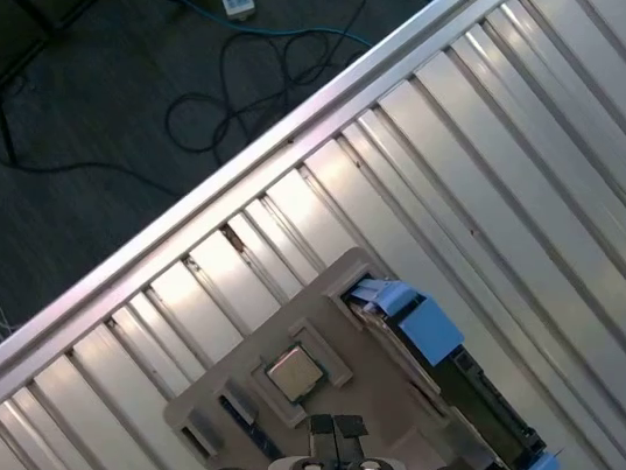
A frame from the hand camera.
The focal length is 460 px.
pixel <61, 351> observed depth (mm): 362
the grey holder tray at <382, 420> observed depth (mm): 361
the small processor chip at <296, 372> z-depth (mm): 349
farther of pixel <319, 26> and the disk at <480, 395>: pixel <319, 26>
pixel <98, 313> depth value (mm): 365
